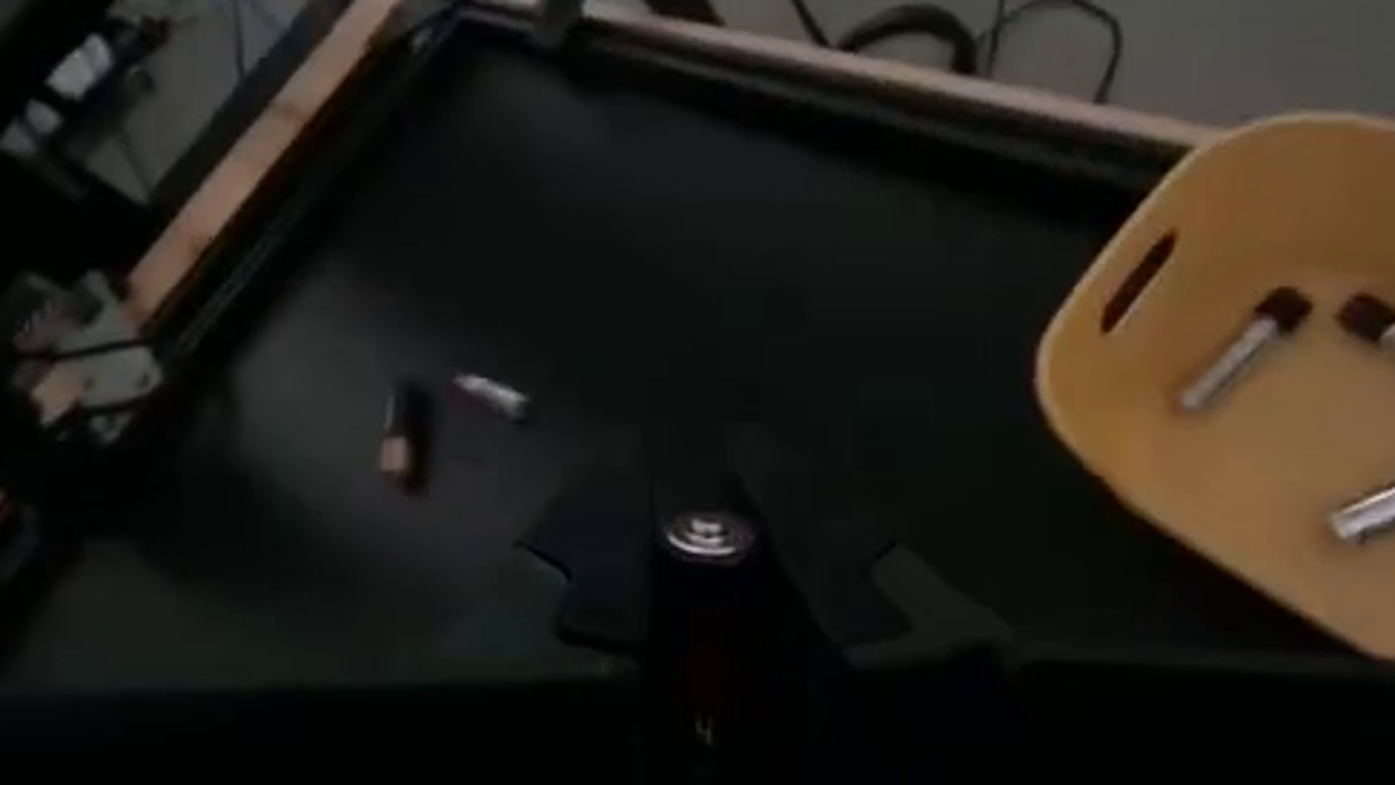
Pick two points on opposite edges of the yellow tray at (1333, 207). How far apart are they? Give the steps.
Actual size ≈ 11.3 cm
Edge pixels: (1266, 121), (1266, 594)
Size in the image = 594 - 121 = 473 px
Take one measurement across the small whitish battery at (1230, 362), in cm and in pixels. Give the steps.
Actual size ≈ 4.4 cm
Edge pixels: (1183, 410), (1299, 294)
Size in the image = √((1299 - 1183)² + (410 - 294)²) = 164 px
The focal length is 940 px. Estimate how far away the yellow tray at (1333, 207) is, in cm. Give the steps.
Depth = focal length · actual size / size in the image = 940 · 11.3 / 473 = 22.5 cm
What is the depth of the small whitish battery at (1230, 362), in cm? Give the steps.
Depth = focal length · actual size / size in the image = 940 · 4.4 / 164 = 25.2 cm
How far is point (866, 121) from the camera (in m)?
0.36
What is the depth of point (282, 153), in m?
0.62
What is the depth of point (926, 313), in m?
0.32
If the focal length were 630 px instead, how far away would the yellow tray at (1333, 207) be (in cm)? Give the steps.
Depth = focal length · actual size / size in the image = 630 · 11.3 / 473 = 15.1 cm
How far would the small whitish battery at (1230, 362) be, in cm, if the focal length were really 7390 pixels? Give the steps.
Depth = focal length · actual size / size in the image = 7390 · 4.4 / 164 = 198.3 cm
